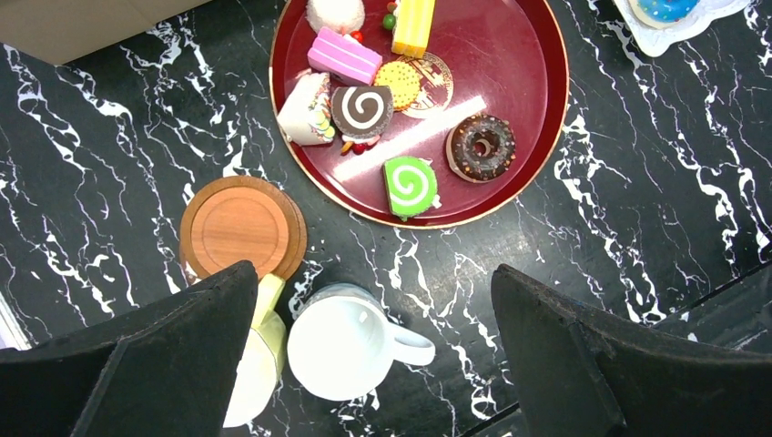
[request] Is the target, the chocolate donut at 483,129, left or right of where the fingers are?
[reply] right
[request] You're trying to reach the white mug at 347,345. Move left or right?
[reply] left
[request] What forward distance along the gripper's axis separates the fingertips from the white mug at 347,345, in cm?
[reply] 5.2
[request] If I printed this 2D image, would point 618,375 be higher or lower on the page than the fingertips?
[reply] lower
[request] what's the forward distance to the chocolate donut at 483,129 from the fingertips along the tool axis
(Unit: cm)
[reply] 23.4
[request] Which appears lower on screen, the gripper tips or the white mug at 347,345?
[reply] the white mug at 347,345
